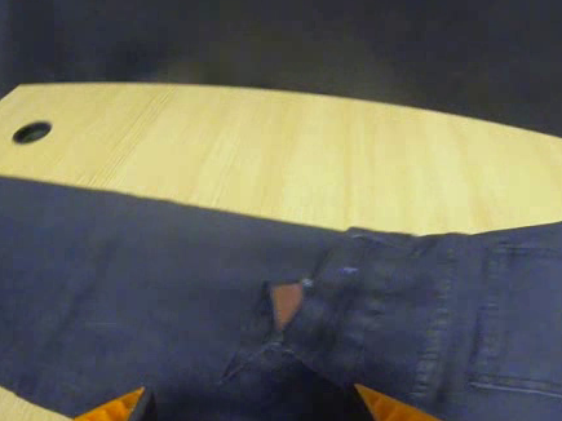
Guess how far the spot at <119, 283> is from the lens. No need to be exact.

Roughly 30 cm

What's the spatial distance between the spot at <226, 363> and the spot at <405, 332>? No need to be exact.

Roughly 12 cm

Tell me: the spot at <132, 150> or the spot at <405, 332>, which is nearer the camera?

The spot at <405, 332>

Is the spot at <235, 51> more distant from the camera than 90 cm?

No

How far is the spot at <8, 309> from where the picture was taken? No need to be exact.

Roughly 26 cm

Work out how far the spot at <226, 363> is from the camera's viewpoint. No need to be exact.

Roughly 25 cm

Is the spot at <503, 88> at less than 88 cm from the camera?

Yes

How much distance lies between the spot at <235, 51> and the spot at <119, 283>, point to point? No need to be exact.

Roughly 37 cm

